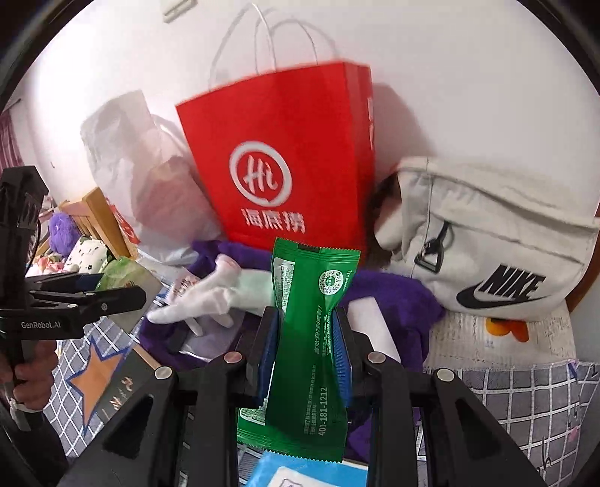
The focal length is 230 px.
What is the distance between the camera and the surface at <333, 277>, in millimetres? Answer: That's 132mm.
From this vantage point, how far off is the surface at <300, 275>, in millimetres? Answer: I'd say 132mm.
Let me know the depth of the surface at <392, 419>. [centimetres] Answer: Roughly 4.7cm.
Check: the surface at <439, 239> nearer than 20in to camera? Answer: yes
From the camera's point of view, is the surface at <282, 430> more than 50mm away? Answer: yes
